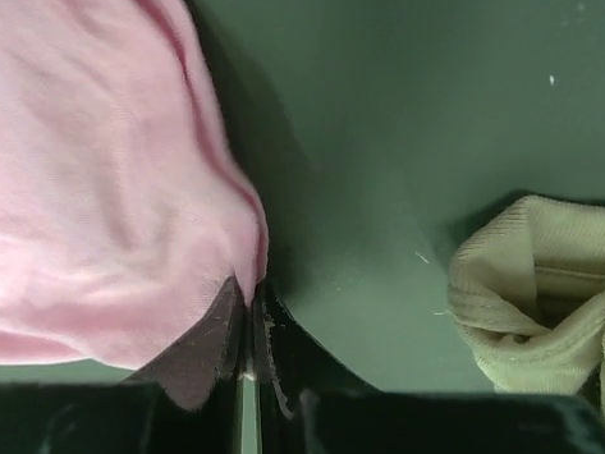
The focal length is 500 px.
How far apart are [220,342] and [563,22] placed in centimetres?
8.1

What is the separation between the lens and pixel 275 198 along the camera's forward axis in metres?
0.130

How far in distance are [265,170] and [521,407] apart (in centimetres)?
9.6

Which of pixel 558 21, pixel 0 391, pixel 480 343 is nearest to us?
pixel 0 391

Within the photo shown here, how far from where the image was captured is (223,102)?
0.111 m

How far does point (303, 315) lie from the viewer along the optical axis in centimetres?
16.6

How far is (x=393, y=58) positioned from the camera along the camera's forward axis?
96 mm

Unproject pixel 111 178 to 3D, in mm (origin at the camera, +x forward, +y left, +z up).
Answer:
(133, 52, 13)

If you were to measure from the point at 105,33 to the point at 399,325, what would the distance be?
4.57 inches

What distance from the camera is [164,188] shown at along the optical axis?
0.431 ft

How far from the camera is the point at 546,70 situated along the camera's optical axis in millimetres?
92

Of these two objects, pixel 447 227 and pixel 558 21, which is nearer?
pixel 558 21

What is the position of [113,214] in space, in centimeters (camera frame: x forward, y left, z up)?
(14.3, 5.6, 0.4)

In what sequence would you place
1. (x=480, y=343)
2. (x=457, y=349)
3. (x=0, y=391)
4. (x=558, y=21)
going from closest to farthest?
1. (x=0, y=391)
2. (x=558, y=21)
3. (x=480, y=343)
4. (x=457, y=349)

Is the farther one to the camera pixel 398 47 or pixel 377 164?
pixel 377 164

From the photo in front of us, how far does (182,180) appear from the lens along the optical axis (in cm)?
12.8

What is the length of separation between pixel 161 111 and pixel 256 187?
0.098ft

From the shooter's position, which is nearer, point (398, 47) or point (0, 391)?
point (0, 391)

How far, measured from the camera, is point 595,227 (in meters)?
0.112

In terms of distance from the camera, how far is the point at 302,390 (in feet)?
0.233

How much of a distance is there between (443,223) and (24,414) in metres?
0.108

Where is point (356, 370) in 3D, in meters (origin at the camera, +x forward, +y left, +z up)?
(0.186, -0.019, -0.052)
